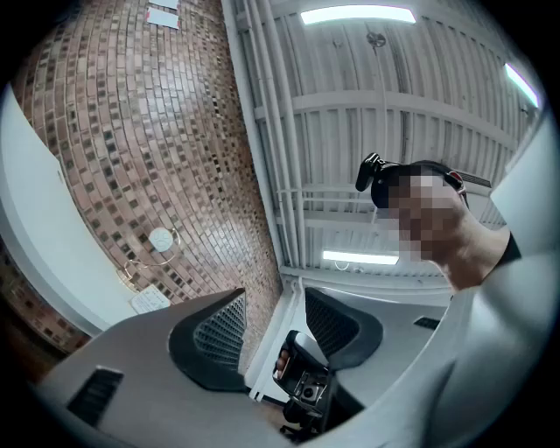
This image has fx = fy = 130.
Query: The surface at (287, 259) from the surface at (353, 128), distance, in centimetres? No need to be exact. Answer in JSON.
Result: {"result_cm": 276}
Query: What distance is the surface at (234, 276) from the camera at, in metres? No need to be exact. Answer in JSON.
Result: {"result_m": 1.39}
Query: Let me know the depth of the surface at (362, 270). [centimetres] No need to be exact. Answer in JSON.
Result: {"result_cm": 259}
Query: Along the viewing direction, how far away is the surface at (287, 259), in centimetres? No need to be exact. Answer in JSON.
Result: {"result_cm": 299}
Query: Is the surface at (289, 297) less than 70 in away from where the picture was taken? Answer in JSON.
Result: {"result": false}
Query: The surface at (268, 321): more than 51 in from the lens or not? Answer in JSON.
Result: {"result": true}
